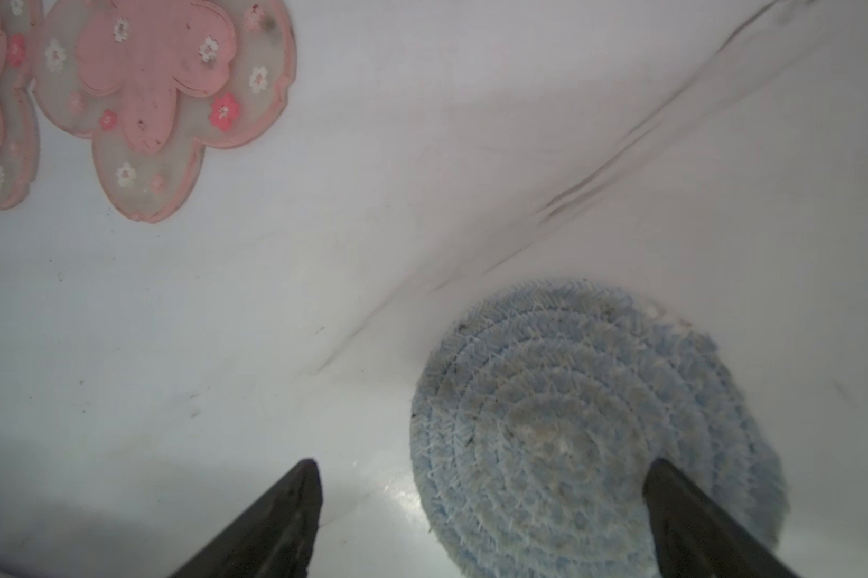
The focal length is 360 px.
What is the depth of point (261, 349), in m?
0.147
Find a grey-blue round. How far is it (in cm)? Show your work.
Position in the image: (572, 384)
Edge pixels: (434, 533), (727, 369)
Size in pixels = sqrt((727 - 434)^2 + (533 - 369)^2) = 336 px
Physical size ≈ 11.0 cm
Depth = focal length * physical size / size in pixels = 360 * 11.0 / 336 = 11.8 cm
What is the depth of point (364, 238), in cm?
13.2
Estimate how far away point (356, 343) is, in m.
0.135
